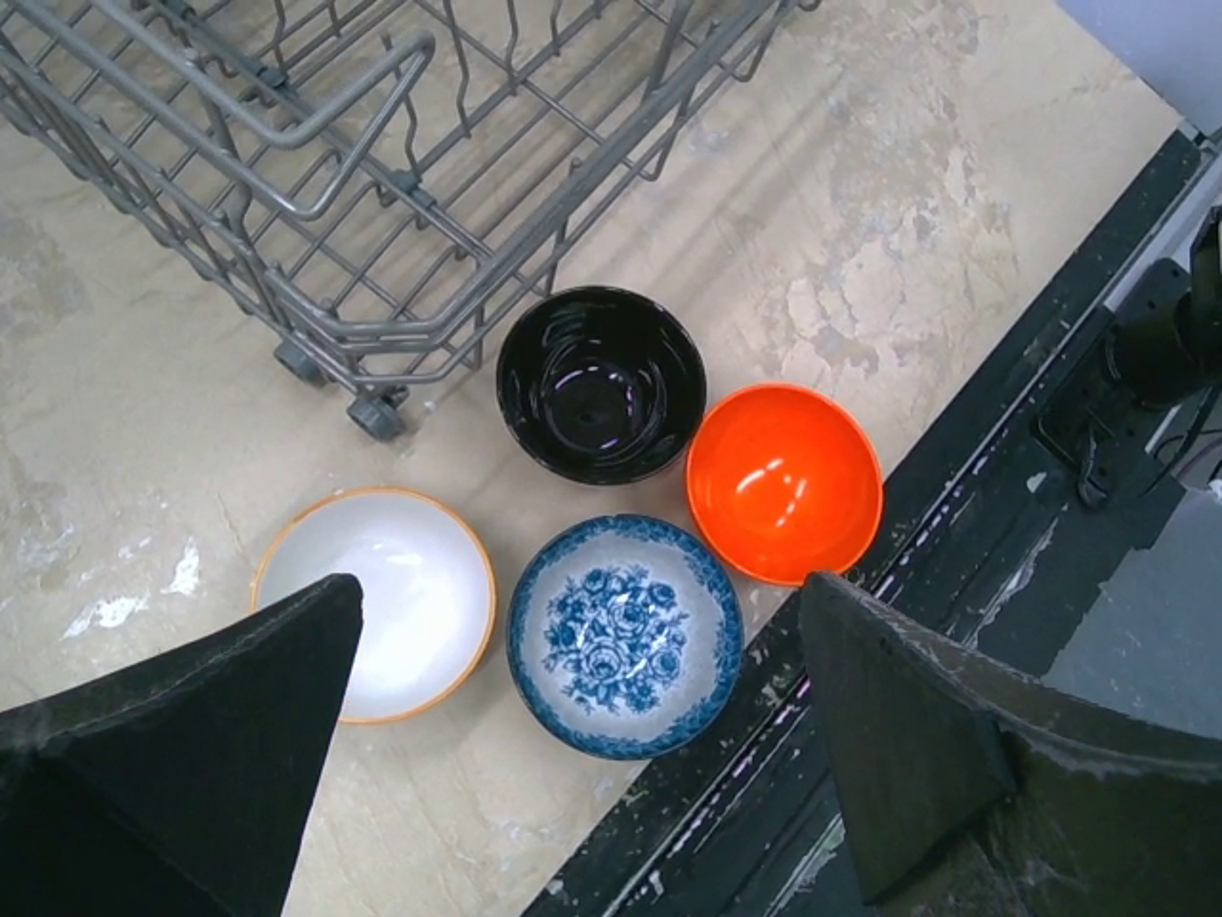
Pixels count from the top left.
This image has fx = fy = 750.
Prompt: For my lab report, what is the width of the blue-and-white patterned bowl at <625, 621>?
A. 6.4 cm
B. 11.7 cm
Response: B

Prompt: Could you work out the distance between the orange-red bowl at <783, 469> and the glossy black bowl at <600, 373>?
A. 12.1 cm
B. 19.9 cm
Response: A

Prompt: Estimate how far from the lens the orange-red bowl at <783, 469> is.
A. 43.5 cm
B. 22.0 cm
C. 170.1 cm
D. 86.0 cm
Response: A

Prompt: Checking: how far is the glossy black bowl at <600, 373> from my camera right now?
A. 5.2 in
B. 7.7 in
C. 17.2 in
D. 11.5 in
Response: C

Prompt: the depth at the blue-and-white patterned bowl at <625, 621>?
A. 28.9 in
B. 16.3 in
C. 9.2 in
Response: B

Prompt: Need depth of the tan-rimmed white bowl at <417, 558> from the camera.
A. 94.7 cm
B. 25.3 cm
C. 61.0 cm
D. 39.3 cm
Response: D

